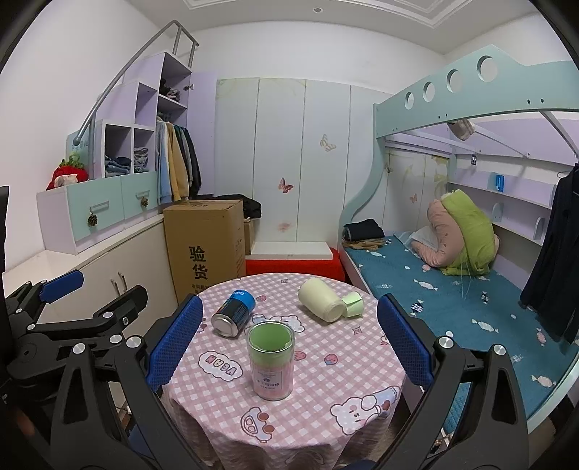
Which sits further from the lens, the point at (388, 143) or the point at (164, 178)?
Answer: The point at (388, 143)
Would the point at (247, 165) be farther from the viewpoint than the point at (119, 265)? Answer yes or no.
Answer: Yes
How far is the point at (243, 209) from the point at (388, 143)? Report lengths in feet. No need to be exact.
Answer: 5ft
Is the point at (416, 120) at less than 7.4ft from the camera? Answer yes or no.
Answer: Yes
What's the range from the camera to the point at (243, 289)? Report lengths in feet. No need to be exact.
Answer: 2ft
